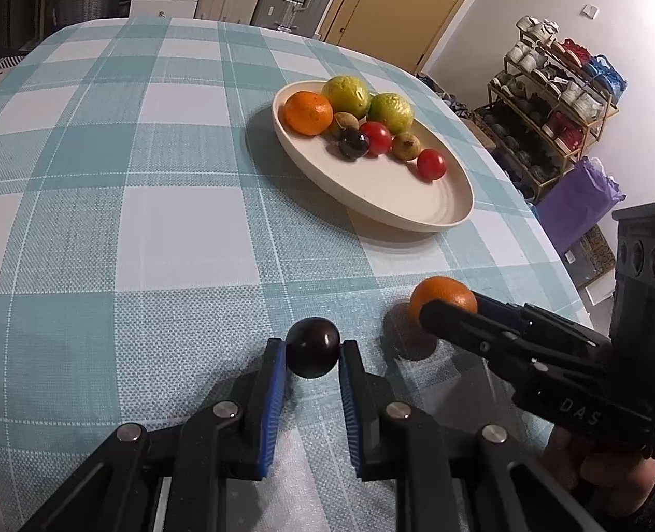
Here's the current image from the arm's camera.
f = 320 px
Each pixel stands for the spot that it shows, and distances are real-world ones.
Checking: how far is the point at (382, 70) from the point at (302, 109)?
14.8 inches
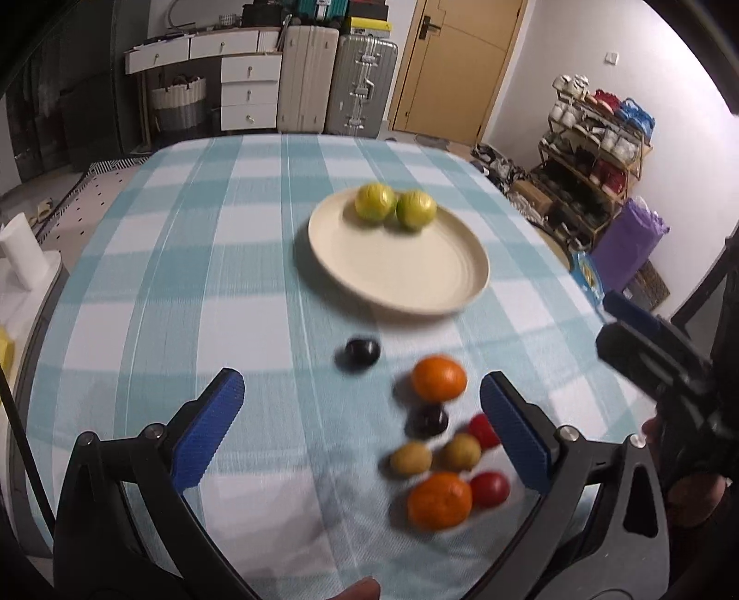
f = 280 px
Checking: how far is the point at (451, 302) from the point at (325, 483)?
7.8 inches
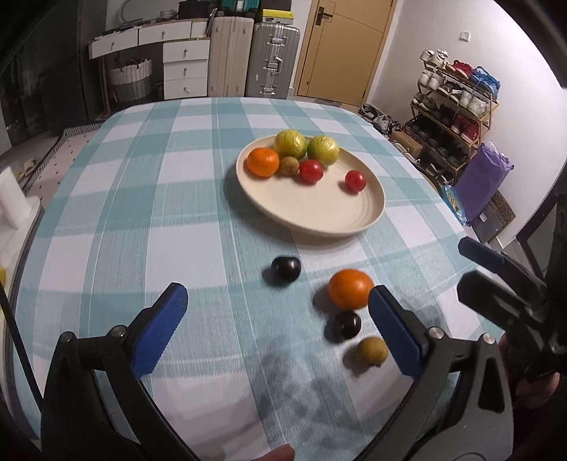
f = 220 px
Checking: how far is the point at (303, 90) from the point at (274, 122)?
79.9 inches
